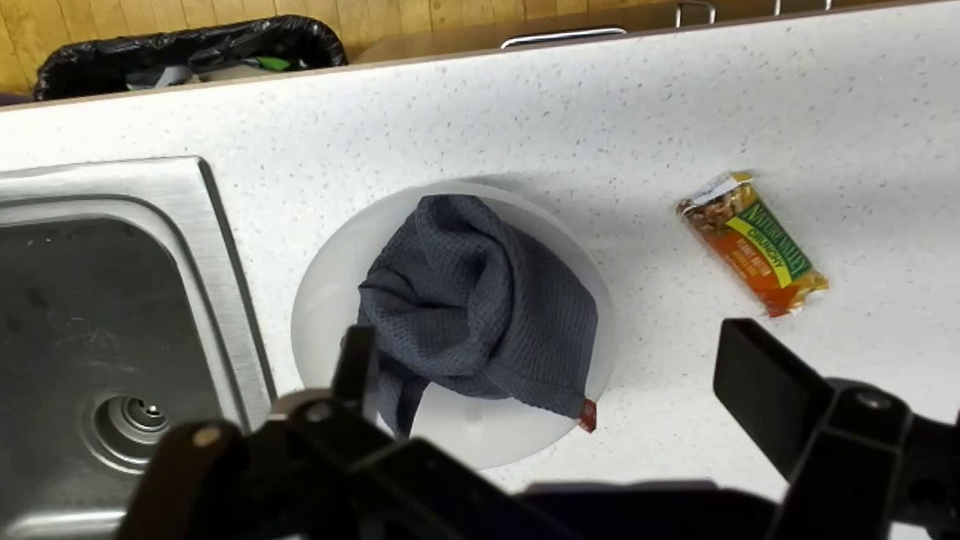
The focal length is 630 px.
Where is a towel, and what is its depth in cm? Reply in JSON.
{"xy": [492, 309], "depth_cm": 37.0}
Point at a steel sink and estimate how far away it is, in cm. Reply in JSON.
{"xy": [43, 318], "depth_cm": 59.6}
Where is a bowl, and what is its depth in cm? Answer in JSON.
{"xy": [466, 431], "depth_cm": 47.7}
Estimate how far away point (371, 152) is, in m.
0.427
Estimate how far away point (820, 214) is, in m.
0.430
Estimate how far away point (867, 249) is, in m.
0.438
